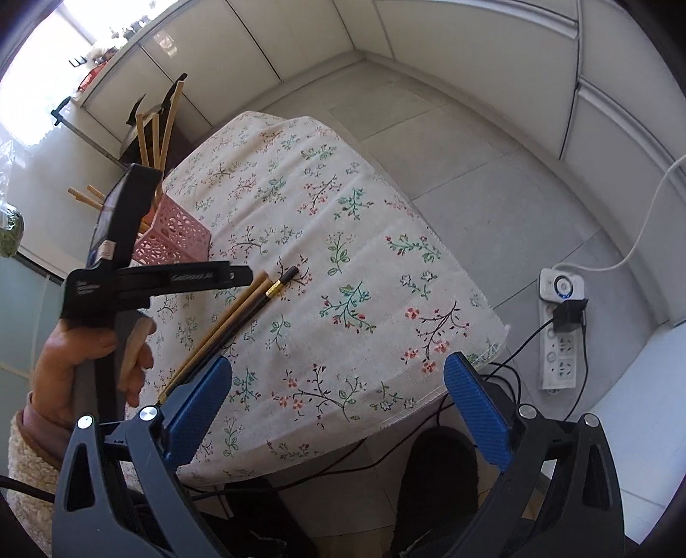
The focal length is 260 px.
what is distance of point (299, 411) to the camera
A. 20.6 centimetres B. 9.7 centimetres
A.
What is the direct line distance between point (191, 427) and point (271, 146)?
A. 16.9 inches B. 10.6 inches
A.
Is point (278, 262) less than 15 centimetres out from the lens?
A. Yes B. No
B.
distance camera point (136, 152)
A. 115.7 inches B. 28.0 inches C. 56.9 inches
B.
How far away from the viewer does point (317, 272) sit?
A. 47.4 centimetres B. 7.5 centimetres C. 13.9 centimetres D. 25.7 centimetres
D.
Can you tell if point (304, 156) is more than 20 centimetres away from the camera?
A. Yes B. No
A.
